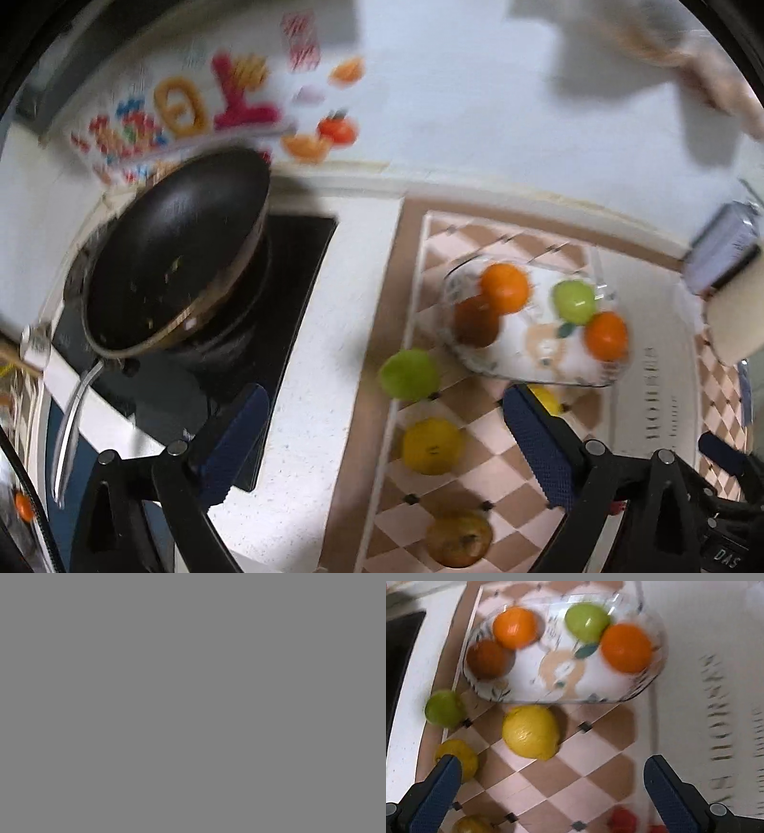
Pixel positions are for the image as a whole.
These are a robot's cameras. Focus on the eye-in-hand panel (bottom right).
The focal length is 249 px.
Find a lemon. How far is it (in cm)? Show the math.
Pixel: (530, 732)
Edge pixels: (502, 729), (560, 734)
Apparent size = √((560 − 502)² + (734 − 729)²) = 58 px
Actual size ≈ 6.5 cm
Depth = focal length × actual size ÷ apparent size = 249 × 6.5 ÷ 58 = 27.9 cm
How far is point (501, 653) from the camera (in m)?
0.309
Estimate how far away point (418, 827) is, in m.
0.066
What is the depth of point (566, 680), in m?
0.310
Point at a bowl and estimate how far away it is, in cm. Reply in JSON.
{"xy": [658, 653], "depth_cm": 27.5}
